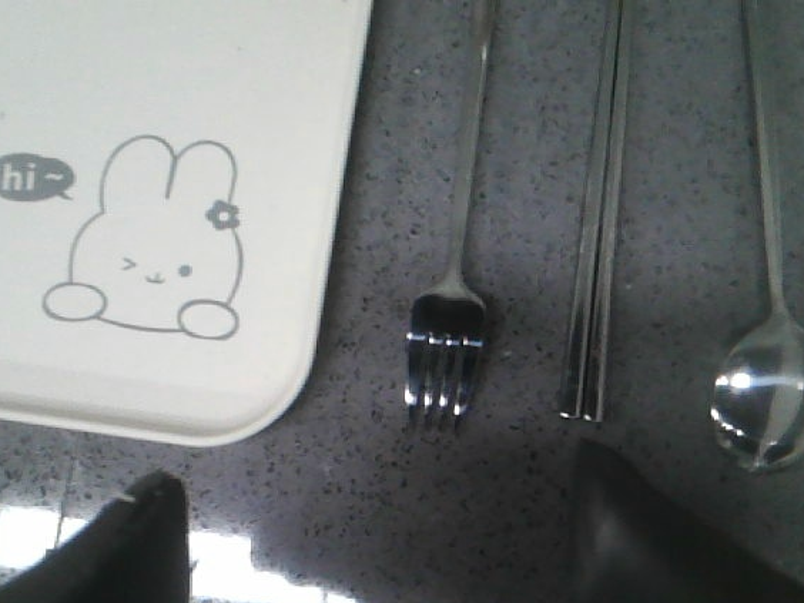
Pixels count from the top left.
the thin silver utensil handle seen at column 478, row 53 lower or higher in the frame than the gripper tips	higher
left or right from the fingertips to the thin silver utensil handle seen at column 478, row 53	right
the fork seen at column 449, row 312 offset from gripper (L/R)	right by 2.3cm
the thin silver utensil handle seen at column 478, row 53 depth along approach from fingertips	18.0cm
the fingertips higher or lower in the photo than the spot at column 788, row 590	higher
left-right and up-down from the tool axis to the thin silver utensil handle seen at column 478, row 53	right by 3.5cm; up by 7.3cm
